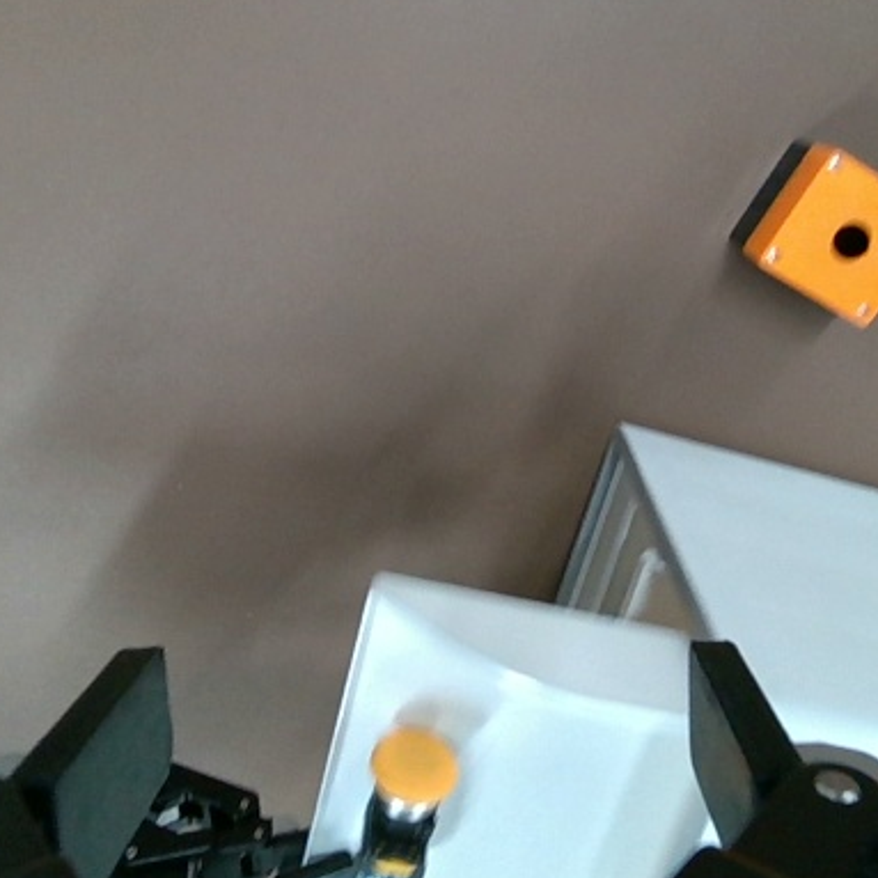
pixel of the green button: can't see any green button
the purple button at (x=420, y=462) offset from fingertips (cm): not in the image
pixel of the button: (x=416, y=769)
